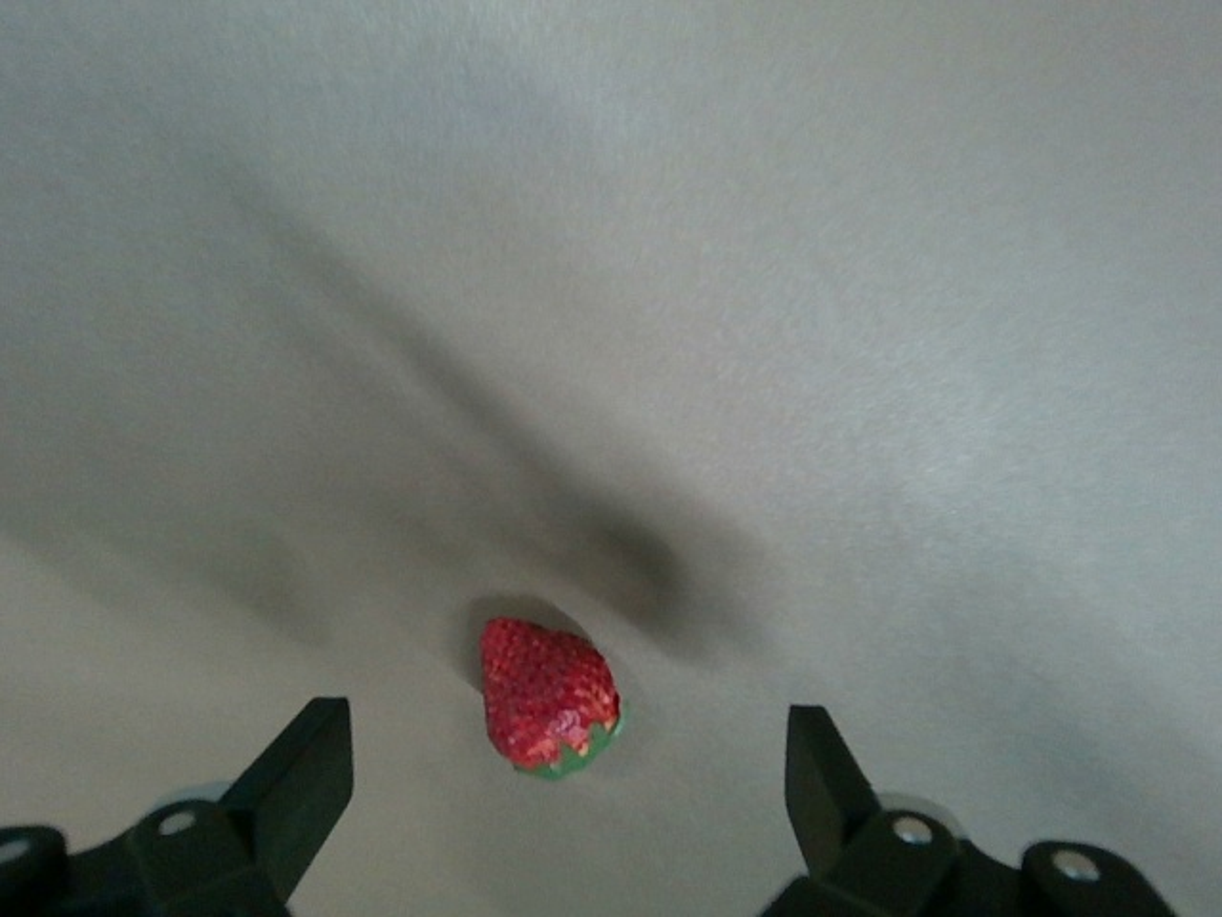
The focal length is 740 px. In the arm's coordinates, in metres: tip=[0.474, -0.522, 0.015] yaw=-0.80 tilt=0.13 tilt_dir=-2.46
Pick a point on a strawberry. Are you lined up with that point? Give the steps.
Strawberry: at (550, 694)
Going straight down, the gripper lands at: (571, 742)
Offset right in the picture ≈ -0.005 m
Offset up in the picture ≈ 0.011 m
Picture right, in the arm's axes = (cos(yaw), sin(yaw)) = (cos(-0.80), sin(-0.80)) = (0.697, -0.717)
Picture up, in the arm's axes = (-sin(yaw), cos(yaw)) = (0.717, 0.697)
Move = offset right * picture right + offset up * picture up = -0.005 * (0.697, -0.717) + 0.011 * (0.717, 0.697) = (0.004, 0.011) m
Goal = tip + move = (0.474, -0.522) + (0.004, 0.011) = (0.478, -0.511) m
Length of the move = sqrt(0.004^2 + 0.011^2) = 0.012 m
Lined up (within 0.02 m)? 0.012 < 0.02, so yes
